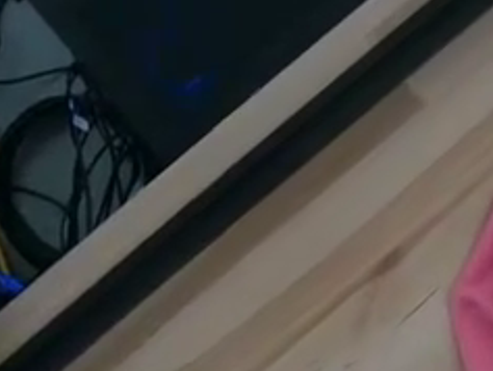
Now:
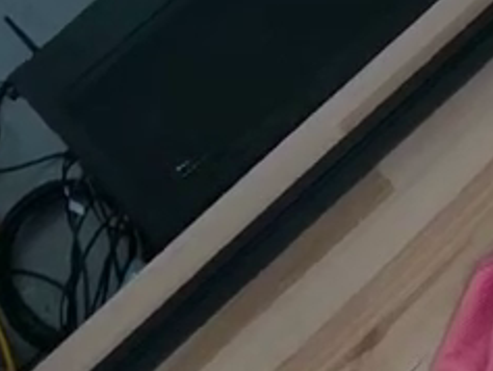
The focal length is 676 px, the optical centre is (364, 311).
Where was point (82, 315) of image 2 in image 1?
[82, 235]
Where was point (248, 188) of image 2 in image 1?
[272, 95]
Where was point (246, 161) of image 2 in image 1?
[259, 80]
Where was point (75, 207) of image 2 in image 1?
[80, 122]
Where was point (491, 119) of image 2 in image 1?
out of view
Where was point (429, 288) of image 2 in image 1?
[452, 211]
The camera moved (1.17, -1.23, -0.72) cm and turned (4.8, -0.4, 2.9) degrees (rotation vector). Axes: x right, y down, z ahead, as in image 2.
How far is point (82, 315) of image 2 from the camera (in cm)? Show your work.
In image 1: (82, 235)
Lens distortion: small
With the camera's turn undone = (82, 235) rotated by (-4.8, 0.4, -2.9) degrees = (87, 306)
Disparity in y = 306 − 315 = -9 px, too small to triangulate
Depth by eye ≈ 109.1 cm
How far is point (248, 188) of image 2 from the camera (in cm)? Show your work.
In image 1: (272, 95)
Lens distortion: small
With the camera's turn undone = (272, 95) rotated by (-4.8, 0.4, -2.9) degrees = (270, 161)
Disparity in y = 161 − 188 = -27 px
Pixels from centre = 161 − 311 = -150 px
Depth = (focal length × move down − pixels from centre × move ahead) ÷ disparity = (676 × (-1.23) − (-150) × (-0.72)) ÷ (-27) = (-831.48 − 108) ÷ (-27) = -939.48 ÷ (-27) = 34.8 cm
